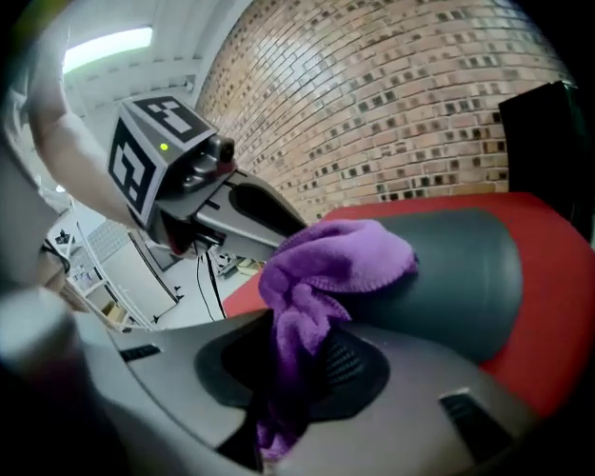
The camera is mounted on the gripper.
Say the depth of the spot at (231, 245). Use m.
0.114 metres
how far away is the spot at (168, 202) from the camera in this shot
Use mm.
77 millimetres
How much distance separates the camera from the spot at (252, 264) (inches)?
72.8 inches
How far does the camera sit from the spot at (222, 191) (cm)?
11.7 centimetres
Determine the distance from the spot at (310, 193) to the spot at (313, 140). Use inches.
14.2 inches
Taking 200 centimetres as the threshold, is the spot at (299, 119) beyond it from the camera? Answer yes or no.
No
